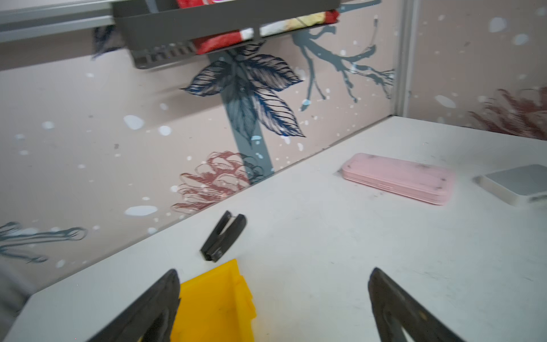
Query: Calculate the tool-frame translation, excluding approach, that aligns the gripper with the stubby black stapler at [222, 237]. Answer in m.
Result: 0.093m left and 0.194m down
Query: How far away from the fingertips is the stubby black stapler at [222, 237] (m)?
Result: 0.305m
